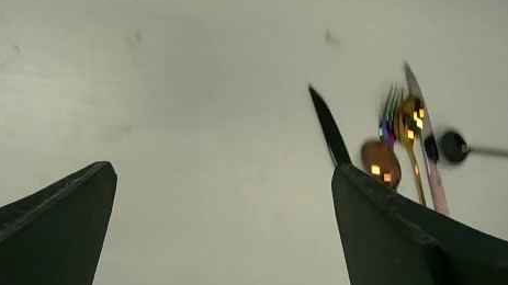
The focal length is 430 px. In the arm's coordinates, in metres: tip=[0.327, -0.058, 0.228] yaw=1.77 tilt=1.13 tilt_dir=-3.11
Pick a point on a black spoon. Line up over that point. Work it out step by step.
Black spoon: pixel (454, 148)
Where the gripper would land: (141, 197)
Error right in the picture ≈ 0.316 m
Error up in the picture ≈ 0.058 m
Picture right, in the arm's axes = (cos(yaw), sin(yaw)) = (cos(1.77), sin(1.77)) = (-0.198, 0.980)
Picture up, in the arm's axes = (-sin(yaw), cos(yaw)) = (-0.980, -0.198)
Move = error right × picture right + error up × picture up = 0.316 × (-0.198, 0.980) + 0.058 × (-0.980, -0.198) = (-0.119, 0.298) m
Target = tip + move = (0.327, -0.058) + (-0.119, 0.298) = (0.208, 0.240) m
Distance to move = √((-0.119)² + 0.298²) = 0.321 m
Lined up to begin with (within 0.02 m)? 0.321 ≥ 0.02, so no
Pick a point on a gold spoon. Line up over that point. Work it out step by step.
Gold spoon: pixel (381, 164)
Where the gripper would land: (141, 197)
Error right in the picture ≈ 0.221 m
Error up in the picture ≈ 0.036 m
Picture right, in the arm's axes = (cos(yaw), sin(yaw)) = (cos(1.77), sin(1.77)) = (-0.198, 0.980)
Picture up, in the arm's axes = (-sin(yaw), cos(yaw)) = (-0.980, -0.198)
Move = error right × picture right + error up × picture up = 0.221 × (-0.198, 0.980) + 0.036 × (-0.980, -0.198) = (-0.079, 0.209) m
Target = tip + move = (0.327, -0.058) + (-0.079, 0.209) = (0.248, 0.151) m
Distance to move = √((-0.079)² + 0.209²) = 0.223 m
Lined up to begin with (within 0.02 m)? 0.223 ≥ 0.02, so no
